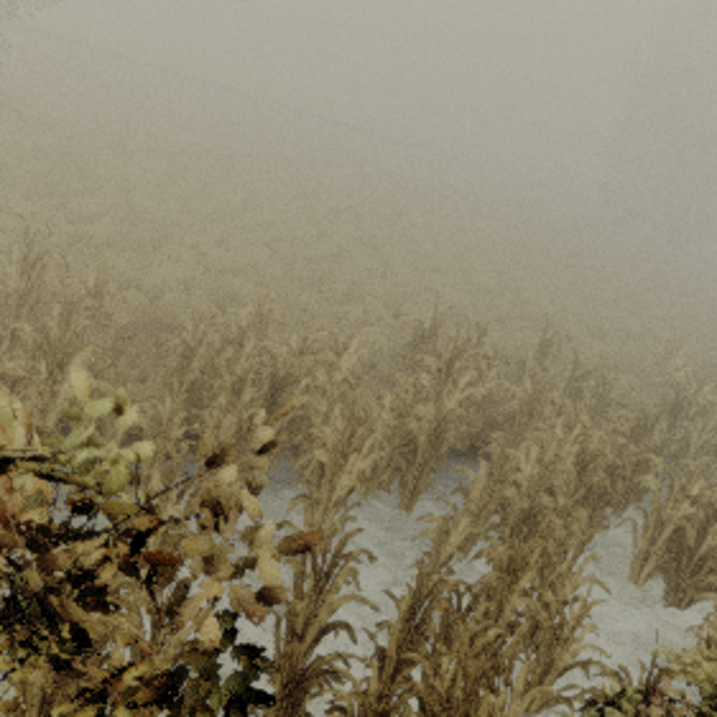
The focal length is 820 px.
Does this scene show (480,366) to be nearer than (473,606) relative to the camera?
No

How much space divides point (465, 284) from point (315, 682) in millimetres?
18489

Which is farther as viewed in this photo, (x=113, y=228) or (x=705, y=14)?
(x=705, y=14)

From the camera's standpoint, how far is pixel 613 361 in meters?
20.6

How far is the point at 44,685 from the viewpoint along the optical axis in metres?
5.68

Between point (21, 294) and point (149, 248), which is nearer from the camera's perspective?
point (21, 294)

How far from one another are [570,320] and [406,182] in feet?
61.9

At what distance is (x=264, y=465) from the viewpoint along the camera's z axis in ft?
9.70

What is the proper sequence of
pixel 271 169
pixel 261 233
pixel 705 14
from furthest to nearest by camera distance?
1. pixel 705 14
2. pixel 271 169
3. pixel 261 233

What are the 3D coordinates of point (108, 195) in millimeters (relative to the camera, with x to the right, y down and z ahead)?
(-5656, -3847, 19079)

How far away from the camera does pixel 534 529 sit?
956cm

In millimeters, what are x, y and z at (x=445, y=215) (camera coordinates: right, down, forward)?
(3679, -5996, 32992)

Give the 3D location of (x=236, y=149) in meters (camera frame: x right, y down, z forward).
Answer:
(-4.60, -8.22, 31.50)

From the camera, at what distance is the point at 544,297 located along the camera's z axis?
936 inches

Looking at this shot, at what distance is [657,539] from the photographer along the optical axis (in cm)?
1038

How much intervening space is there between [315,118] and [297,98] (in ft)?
52.4

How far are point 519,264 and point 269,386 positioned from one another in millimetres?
20362

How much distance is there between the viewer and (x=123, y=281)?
14.3m

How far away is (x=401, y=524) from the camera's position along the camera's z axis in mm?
10428

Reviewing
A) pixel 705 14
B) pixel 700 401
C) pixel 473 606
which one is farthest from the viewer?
pixel 705 14
